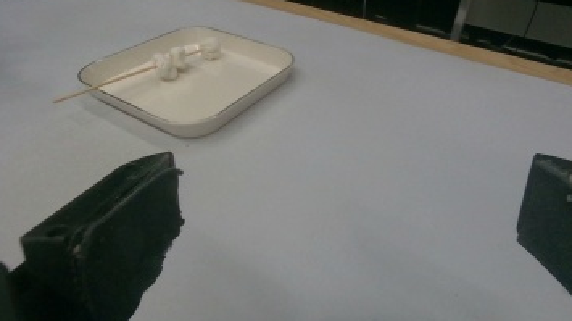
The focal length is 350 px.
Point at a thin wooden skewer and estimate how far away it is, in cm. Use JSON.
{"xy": [121, 78], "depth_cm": 32.1}
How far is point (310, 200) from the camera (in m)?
0.220
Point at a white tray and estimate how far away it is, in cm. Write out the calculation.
Pixel: (187, 105)
Edge pixels: (121, 109), (277, 48)
Size in the image = sqrt((277 - 121)**2 + (109 - 48)**2) = 168 px
Actual size ~ 15.5 cm
Depth = focal length * actual size / size in the image = 350 * 15.5 / 168 = 32.3 cm
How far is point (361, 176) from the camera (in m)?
0.239
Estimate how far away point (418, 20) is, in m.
1.741
